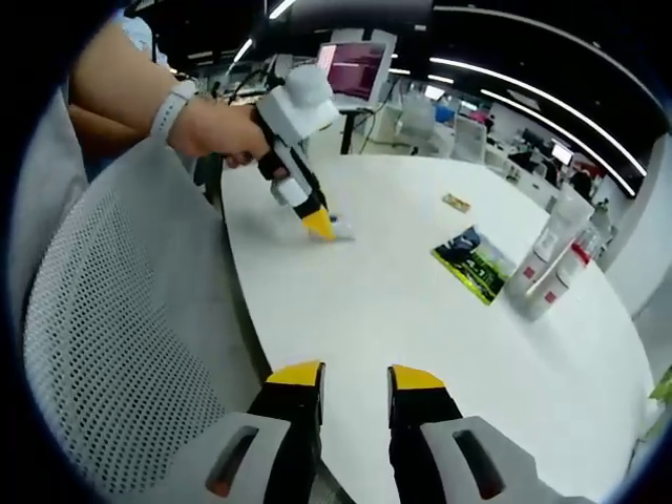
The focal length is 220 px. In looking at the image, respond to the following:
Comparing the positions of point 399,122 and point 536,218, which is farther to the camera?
point 399,122

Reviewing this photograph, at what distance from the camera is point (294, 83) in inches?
5.74

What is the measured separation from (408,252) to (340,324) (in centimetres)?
14.9

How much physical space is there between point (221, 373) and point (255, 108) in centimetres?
24.8

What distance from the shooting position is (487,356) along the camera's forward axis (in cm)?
19.9

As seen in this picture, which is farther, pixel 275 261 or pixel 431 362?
pixel 275 261

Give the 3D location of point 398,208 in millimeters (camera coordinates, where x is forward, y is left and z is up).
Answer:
(383, -85, 98)

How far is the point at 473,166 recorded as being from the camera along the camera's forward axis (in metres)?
0.832

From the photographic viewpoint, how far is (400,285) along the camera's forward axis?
25.4 centimetres

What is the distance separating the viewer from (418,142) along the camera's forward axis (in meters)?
2.292

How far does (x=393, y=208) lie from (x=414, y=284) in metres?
0.171

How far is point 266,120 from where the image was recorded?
168mm

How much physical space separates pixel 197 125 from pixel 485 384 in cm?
37.8

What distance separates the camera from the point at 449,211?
0.421 meters

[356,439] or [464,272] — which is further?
[464,272]

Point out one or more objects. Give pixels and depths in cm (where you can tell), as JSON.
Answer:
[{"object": "packet", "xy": [342, 229], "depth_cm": 28.8}, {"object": "grey mesh chair", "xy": [105, 314]}]

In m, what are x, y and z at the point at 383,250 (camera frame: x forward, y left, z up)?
(0.293, -0.044, 0.017)

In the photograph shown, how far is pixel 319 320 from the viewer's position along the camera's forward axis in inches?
8.07
